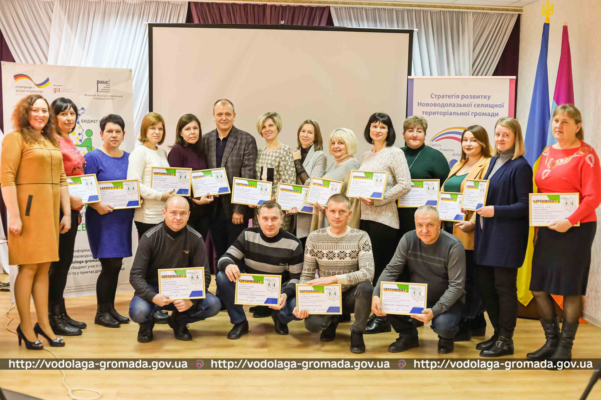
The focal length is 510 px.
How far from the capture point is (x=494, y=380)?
10.1ft

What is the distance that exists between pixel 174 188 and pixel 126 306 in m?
1.41

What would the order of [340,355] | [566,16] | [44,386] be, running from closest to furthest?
[44,386] < [340,355] < [566,16]

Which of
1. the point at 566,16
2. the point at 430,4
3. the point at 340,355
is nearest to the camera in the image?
the point at 340,355

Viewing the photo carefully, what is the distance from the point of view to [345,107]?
563cm

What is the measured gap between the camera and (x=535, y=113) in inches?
188

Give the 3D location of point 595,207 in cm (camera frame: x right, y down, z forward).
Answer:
(183, 4, 317)

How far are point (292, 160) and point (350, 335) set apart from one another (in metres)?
1.47

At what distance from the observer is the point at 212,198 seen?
4102mm

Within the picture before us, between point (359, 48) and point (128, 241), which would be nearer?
point (128, 241)

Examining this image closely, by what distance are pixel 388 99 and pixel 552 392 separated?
351 centimetres

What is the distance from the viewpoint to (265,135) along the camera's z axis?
4234mm

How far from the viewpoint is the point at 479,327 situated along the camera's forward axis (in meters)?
3.94

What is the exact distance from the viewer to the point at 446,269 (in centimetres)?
342

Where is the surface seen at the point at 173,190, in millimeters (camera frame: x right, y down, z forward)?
(-995, -73, 3994)

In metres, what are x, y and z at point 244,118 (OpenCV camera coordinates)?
(-0.61, -0.89, 5.59)

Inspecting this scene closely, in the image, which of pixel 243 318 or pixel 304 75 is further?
pixel 304 75

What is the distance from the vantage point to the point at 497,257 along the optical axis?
10.9 ft

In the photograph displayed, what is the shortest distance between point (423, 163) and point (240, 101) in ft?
7.66

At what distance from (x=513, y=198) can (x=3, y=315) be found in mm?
4111

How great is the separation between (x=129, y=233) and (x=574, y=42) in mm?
4401

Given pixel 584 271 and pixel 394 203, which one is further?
pixel 394 203

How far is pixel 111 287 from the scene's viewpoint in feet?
13.2
